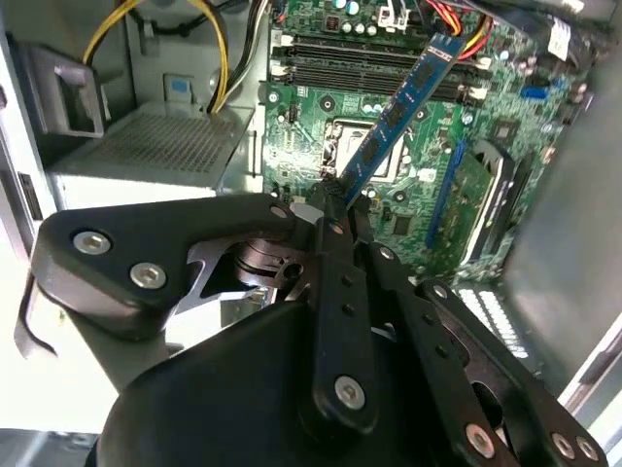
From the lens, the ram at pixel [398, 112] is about 14.7 centimetres away.
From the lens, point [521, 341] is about 33.4 centimetres away.
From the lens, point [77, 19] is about 22.7 centimetres away.
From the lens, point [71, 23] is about 22.1 centimetres away.
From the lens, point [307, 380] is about 6.5 centimetres away.
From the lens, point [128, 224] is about 8.0 centimetres away.
